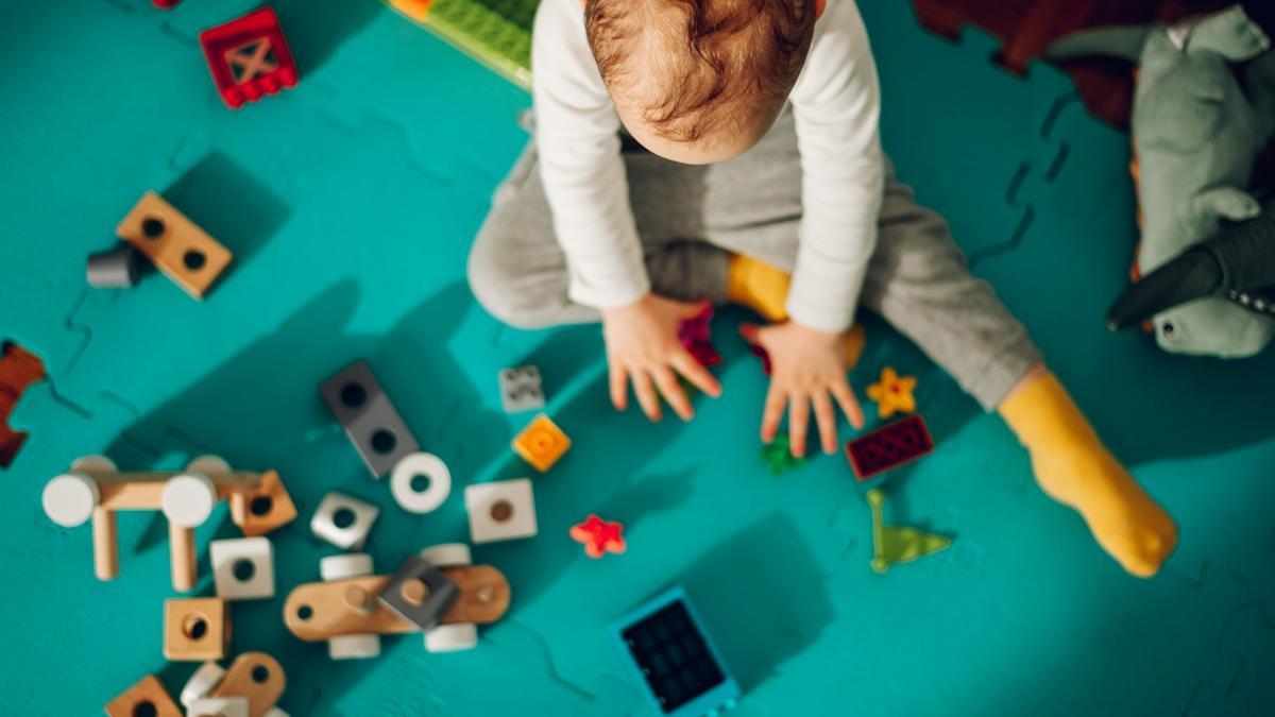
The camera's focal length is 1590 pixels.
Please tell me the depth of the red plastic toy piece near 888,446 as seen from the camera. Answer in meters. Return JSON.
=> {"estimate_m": 1.063}
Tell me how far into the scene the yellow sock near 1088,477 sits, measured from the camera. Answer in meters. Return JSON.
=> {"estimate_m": 1.023}
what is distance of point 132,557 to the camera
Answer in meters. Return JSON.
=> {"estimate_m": 1.031}
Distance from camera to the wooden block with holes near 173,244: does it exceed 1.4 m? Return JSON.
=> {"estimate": false}
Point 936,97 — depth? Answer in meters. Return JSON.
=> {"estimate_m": 1.136}
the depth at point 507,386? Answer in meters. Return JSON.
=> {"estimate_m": 1.056}
